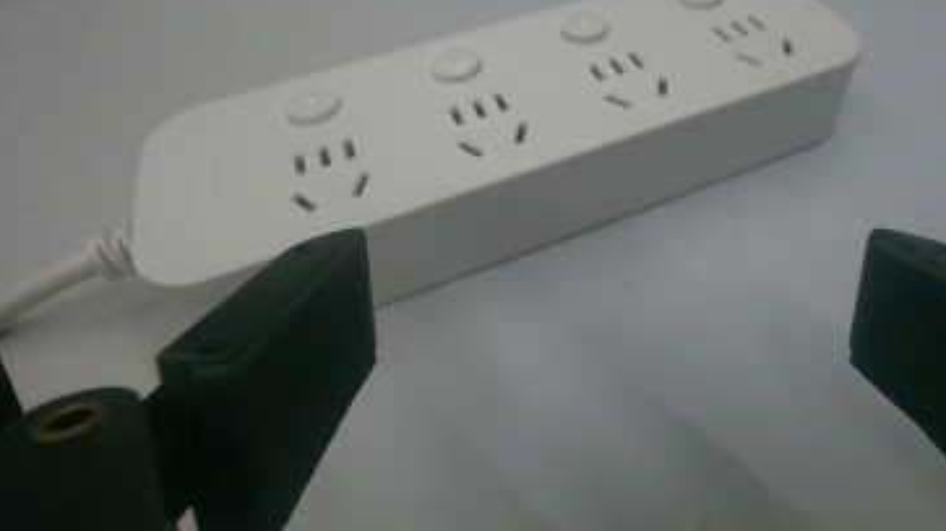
[request] Need to know how long the power strip is before moving on.
[reply] 7.7 inches
